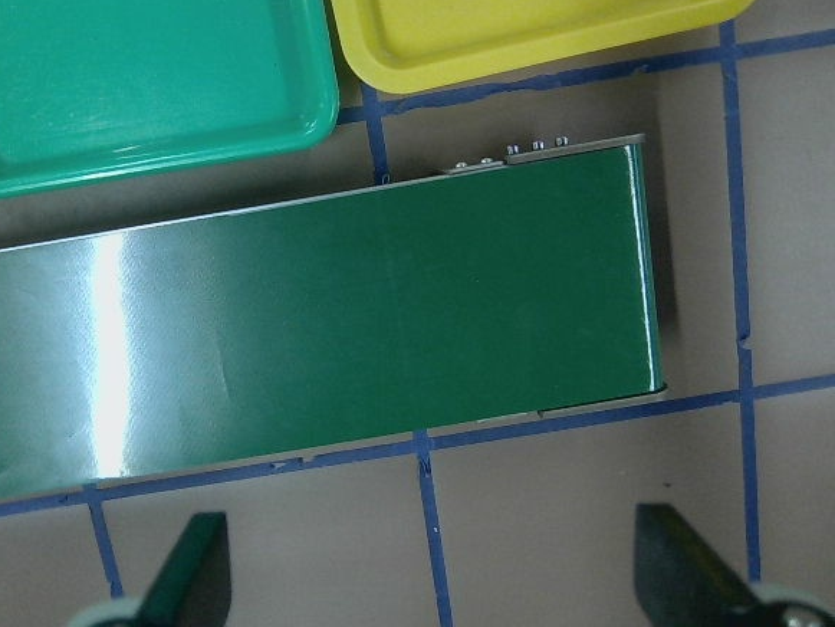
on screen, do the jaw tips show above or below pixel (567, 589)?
Above.

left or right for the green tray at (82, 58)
Left.

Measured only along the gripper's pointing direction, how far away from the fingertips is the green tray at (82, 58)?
Approximately 289 mm.

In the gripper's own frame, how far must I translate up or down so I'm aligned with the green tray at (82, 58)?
Up 171 mm.

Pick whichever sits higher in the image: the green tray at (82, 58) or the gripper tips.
The green tray at (82, 58).

